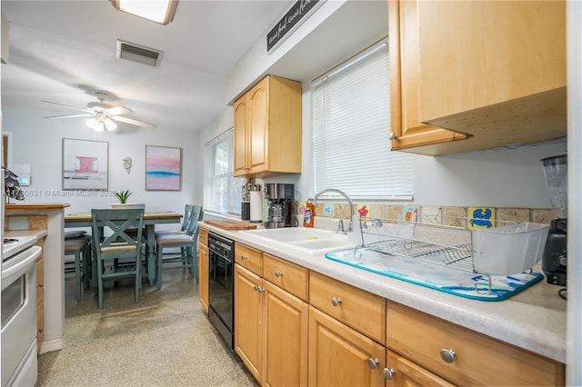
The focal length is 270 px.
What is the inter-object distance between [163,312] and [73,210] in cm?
292

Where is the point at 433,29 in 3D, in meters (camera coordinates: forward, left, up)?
(0.80, -0.42, 0.49)

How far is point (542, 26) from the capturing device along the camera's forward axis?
0.61m

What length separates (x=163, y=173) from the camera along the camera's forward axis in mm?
4926

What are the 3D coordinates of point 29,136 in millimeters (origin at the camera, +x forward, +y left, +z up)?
(4004, 3916, 851)

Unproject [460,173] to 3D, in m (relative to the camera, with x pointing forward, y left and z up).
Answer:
(1.23, -0.78, 0.09)

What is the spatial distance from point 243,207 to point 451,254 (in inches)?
80.7

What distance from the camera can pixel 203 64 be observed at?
2.64 metres

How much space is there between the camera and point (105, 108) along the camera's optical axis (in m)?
3.33

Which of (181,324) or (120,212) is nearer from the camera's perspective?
(181,324)

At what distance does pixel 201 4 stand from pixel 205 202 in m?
3.65

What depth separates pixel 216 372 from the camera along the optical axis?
1.74 m

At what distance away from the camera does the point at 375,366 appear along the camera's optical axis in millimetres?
837

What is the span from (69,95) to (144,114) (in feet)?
3.10

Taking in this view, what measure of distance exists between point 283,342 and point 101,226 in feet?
8.47

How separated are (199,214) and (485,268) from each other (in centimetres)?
358

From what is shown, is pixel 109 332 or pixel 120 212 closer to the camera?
pixel 109 332

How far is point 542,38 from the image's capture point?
0.61 m

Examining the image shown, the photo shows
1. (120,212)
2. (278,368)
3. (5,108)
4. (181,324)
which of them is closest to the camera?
(278,368)

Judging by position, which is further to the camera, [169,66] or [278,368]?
[169,66]

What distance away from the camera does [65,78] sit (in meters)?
2.91

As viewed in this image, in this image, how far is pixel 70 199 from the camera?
13.9ft

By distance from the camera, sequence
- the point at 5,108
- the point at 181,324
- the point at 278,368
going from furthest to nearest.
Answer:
1. the point at 5,108
2. the point at 181,324
3. the point at 278,368
